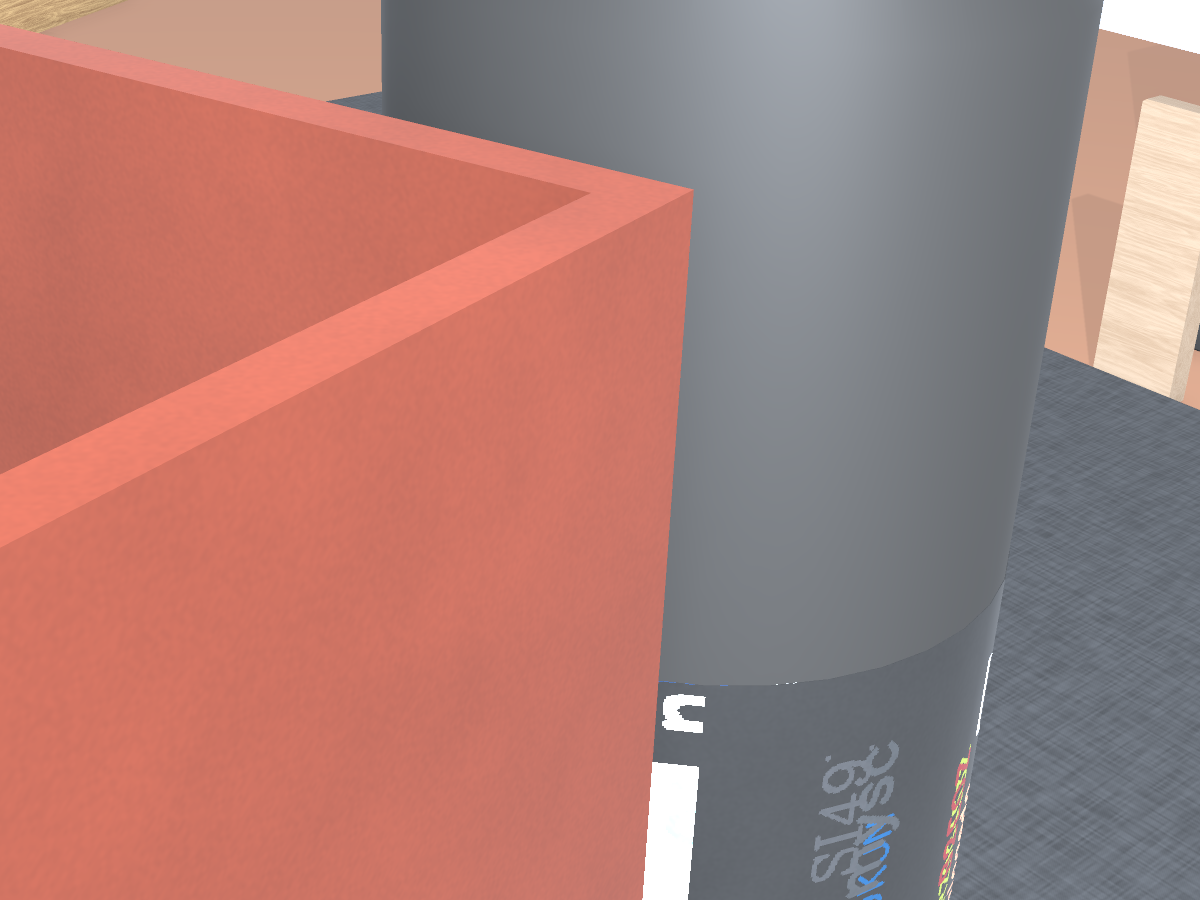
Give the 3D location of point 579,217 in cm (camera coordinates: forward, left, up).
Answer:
(17.1, 0.2, 2.2)

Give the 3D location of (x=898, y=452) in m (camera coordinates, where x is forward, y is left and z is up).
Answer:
(0.207, -0.035, 0.000)

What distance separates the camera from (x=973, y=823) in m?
0.443

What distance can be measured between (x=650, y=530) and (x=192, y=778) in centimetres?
7.0

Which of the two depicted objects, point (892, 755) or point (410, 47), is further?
point (892, 755)

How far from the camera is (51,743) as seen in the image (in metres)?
0.121

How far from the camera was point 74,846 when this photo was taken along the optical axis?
126 millimetres

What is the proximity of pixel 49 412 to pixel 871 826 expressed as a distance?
121 millimetres

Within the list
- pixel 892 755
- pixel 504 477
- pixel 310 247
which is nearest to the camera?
pixel 504 477

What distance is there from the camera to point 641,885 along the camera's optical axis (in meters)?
0.220

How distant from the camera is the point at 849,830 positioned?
232mm

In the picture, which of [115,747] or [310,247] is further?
[310,247]

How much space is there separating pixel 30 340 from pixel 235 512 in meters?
0.115

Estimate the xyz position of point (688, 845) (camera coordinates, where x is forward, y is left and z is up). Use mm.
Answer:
(228, -11, -50)

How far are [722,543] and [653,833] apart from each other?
1.70 inches

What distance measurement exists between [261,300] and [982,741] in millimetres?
315

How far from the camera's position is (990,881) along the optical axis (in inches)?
16.69

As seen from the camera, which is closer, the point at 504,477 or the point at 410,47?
the point at 504,477

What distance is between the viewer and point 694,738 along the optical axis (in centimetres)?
22.0

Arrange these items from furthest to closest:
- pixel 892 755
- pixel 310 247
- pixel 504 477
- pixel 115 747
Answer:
1. pixel 892 755
2. pixel 310 247
3. pixel 504 477
4. pixel 115 747

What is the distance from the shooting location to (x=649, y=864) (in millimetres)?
230

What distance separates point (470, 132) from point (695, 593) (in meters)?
0.059

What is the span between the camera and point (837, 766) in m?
0.226
